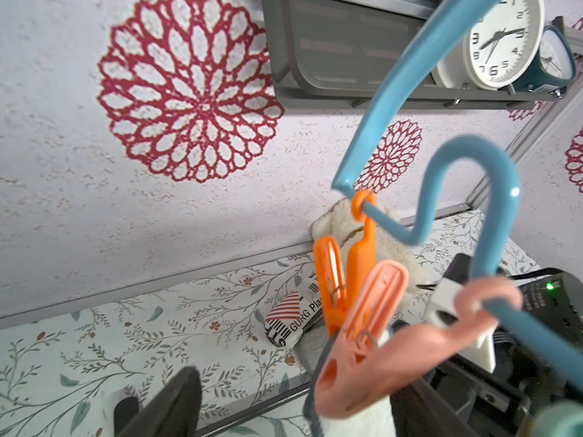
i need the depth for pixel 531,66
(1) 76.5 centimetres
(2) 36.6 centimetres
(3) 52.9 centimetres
2

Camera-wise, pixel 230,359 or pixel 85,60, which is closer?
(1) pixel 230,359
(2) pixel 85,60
2

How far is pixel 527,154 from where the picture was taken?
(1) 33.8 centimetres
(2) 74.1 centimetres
2

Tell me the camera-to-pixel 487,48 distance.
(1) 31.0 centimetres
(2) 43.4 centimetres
1

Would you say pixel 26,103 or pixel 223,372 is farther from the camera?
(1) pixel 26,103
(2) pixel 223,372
2

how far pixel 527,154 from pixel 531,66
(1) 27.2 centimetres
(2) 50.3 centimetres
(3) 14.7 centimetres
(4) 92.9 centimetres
2

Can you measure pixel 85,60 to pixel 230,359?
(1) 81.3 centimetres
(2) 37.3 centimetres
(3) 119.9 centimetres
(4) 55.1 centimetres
2

